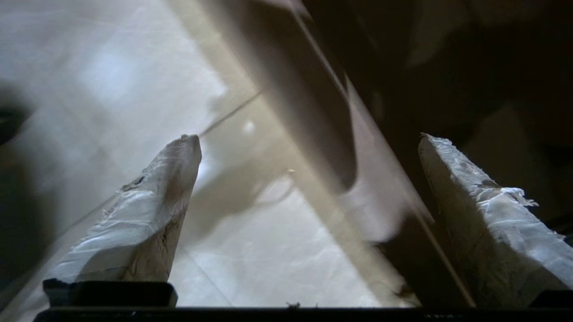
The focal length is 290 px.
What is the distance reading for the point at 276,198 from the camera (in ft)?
1.712

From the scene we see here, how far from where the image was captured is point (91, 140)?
482 mm

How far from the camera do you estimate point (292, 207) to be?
526 millimetres

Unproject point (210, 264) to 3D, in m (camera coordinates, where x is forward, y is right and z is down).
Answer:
(0.534, -0.146, 0.187)

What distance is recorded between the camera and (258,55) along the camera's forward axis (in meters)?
0.477

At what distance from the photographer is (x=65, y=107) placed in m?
0.470

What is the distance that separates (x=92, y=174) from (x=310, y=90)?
400mm

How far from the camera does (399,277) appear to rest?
567 mm

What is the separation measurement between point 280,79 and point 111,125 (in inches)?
11.52

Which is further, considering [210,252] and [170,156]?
[210,252]

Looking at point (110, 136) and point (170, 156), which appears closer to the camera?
point (170, 156)

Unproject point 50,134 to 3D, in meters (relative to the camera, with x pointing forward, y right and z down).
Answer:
(0.475, -0.398, -0.048)

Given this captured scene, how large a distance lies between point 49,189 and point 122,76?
9.24 inches

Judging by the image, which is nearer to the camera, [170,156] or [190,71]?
[170,156]

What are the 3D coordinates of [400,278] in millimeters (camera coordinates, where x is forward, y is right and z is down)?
(567, 216, 226)

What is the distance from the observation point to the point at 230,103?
1.600ft

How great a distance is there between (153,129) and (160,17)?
0.589ft

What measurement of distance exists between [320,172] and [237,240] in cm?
19.6

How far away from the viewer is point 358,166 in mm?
521

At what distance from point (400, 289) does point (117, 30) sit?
0.684 m

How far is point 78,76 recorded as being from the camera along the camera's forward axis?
0.463 m
